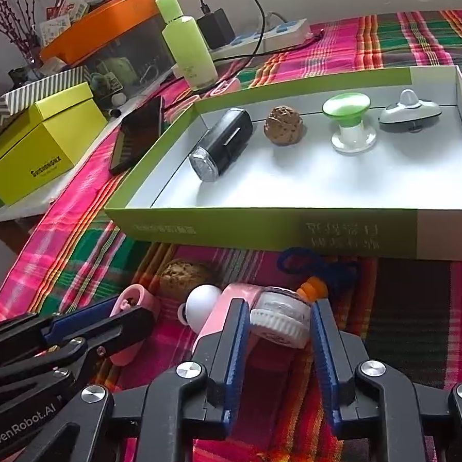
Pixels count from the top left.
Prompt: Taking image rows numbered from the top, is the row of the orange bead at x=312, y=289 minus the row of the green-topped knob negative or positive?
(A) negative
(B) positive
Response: B

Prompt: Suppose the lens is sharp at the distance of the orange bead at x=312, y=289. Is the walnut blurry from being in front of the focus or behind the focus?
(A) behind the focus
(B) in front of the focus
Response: A

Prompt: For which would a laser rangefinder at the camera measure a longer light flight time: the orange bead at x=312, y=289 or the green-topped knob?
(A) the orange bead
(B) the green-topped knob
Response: B

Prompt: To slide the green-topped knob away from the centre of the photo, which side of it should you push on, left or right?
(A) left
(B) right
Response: A

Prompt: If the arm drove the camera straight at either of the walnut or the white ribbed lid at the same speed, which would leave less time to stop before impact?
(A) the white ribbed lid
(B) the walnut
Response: A

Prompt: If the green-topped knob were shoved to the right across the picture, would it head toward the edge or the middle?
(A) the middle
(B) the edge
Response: B

